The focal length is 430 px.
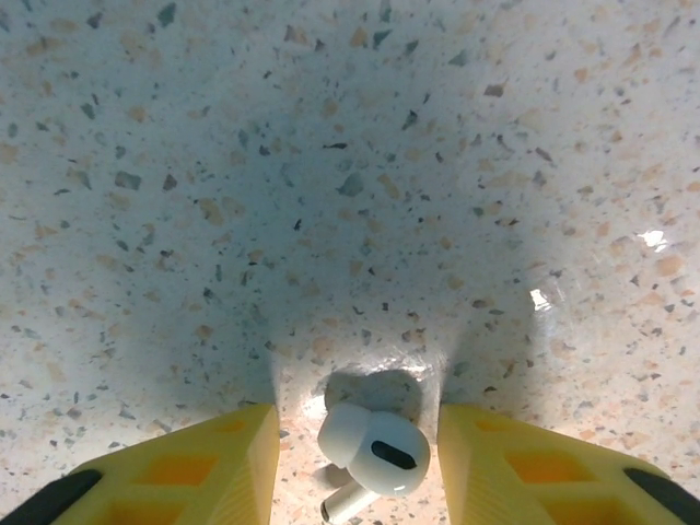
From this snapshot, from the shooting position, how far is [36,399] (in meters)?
0.097

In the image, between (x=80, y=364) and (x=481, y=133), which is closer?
(x=481, y=133)

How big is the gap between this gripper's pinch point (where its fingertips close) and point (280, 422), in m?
0.017

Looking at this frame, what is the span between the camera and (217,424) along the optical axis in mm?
80

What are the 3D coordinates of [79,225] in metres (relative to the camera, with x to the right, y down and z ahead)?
(-0.051, -0.008, 0.080)

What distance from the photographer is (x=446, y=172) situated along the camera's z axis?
7.3cm

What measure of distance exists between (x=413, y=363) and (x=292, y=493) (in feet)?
0.155

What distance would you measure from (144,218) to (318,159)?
0.034 metres

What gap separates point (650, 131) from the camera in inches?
2.69

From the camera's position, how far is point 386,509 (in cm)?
10.3

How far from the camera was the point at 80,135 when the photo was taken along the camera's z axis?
2.90 inches

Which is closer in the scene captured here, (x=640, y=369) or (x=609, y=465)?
(x=609, y=465)

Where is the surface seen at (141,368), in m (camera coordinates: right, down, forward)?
(-0.045, 0.022, 0.092)

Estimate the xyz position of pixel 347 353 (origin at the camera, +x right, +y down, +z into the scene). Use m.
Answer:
(-0.001, 0.018, 0.087)

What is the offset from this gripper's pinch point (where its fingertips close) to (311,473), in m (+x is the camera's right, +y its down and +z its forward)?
(-0.011, 0.014, 0.007)

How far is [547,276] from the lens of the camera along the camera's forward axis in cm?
7.9

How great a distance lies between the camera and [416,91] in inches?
2.69

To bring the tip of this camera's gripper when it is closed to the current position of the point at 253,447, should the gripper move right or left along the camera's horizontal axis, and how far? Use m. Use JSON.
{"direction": "left", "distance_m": 0.018}

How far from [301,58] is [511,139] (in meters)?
0.036

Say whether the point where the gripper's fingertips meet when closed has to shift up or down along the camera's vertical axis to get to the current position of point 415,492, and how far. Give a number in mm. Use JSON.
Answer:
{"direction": "down", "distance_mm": 19}

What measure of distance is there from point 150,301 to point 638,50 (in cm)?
9.5

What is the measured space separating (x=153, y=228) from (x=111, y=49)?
0.030m

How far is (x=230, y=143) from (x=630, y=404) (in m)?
0.094

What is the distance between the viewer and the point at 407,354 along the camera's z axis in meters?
0.087

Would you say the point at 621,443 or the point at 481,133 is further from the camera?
the point at 621,443
